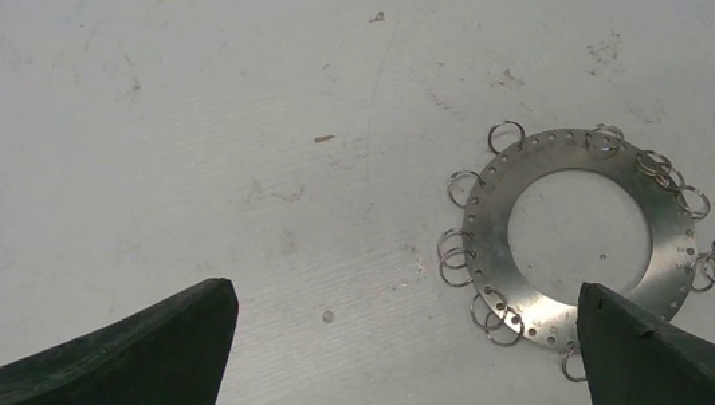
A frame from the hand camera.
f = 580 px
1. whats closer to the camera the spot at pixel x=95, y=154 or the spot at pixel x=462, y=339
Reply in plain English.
Between the spot at pixel x=95, y=154 and the spot at pixel x=462, y=339, the one more in the foreground is the spot at pixel x=462, y=339.
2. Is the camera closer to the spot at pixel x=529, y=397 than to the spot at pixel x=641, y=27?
yep
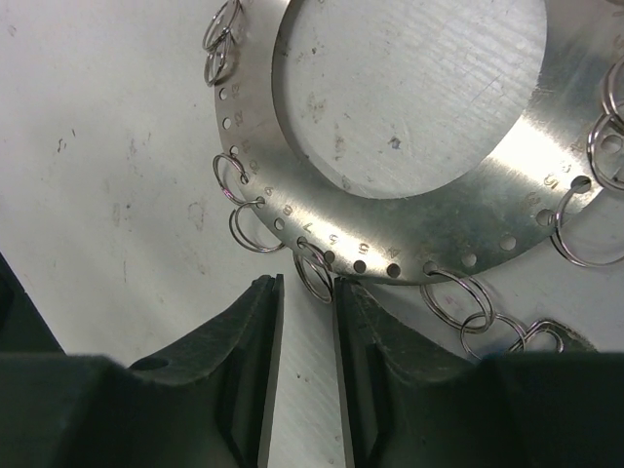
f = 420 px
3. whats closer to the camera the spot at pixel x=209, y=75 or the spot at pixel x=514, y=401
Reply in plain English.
Between the spot at pixel x=209, y=75 and the spot at pixel x=514, y=401, the one more in the foreground is the spot at pixel x=514, y=401.
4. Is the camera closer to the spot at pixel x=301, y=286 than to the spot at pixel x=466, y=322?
nope
